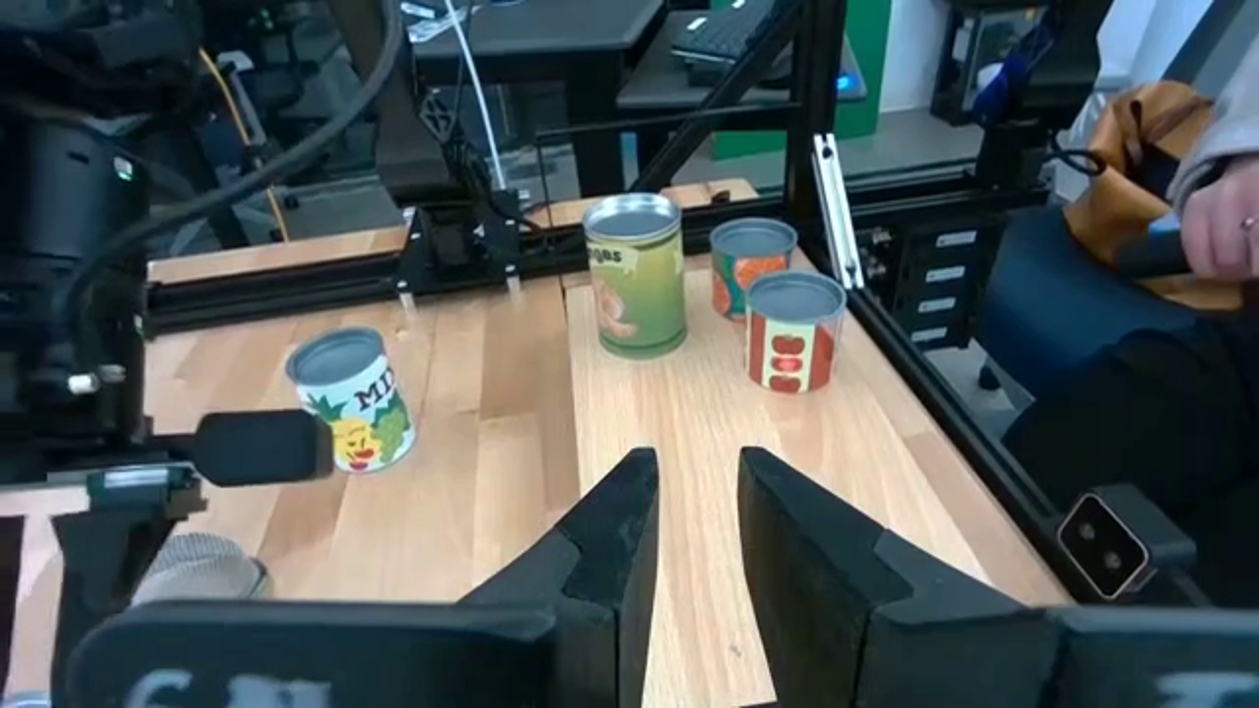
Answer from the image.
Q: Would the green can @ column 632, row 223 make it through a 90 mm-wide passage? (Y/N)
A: Y
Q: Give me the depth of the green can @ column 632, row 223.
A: The green can @ column 632, row 223 sits about 426 mm away.
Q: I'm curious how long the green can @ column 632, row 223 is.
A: Maybe 116 mm.
